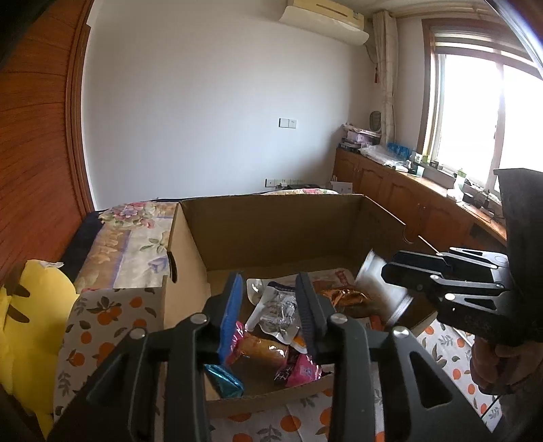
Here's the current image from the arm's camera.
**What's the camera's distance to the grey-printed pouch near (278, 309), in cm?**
23.7 cm

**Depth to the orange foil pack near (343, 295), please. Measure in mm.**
238 mm

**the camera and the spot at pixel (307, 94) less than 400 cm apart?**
yes

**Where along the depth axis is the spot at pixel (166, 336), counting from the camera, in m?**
0.069 m

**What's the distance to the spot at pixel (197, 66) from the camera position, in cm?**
127.8 cm

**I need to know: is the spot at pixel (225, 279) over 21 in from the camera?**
no

